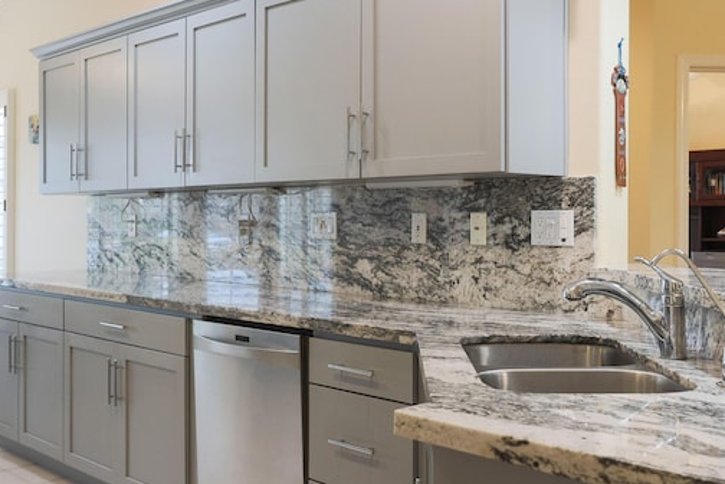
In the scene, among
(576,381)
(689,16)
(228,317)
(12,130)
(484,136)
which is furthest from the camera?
(12,130)

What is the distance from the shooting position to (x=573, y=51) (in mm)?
2417

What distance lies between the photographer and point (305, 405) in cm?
236

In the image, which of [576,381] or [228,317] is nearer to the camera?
[576,381]

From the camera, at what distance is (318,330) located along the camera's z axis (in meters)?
2.33

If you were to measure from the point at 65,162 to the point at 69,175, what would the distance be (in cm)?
9

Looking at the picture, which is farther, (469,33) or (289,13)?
(289,13)

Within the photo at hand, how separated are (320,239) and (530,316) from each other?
3.63 ft

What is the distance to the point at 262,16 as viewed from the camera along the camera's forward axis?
116 inches

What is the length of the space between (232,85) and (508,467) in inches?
92.1

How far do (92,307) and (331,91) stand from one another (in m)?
1.42

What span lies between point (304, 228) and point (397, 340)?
1280 mm

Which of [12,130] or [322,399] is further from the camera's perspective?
[12,130]

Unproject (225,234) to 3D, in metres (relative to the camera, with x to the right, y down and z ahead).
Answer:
(-0.65, -0.04, 3.65)

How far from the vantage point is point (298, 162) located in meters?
2.82

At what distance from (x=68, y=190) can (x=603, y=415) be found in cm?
353

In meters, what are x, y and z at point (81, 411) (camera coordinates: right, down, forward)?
(-1.21, 0.72, 3.36)

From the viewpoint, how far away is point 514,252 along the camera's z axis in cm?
256

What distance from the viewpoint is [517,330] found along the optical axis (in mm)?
2086

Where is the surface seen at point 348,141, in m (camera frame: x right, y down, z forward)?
(-0.05, -0.34, 2.62)

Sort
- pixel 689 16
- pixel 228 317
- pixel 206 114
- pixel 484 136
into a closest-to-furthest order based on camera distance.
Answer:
1. pixel 484 136
2. pixel 228 317
3. pixel 206 114
4. pixel 689 16

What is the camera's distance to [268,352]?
2.44m

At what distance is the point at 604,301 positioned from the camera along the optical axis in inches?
93.1
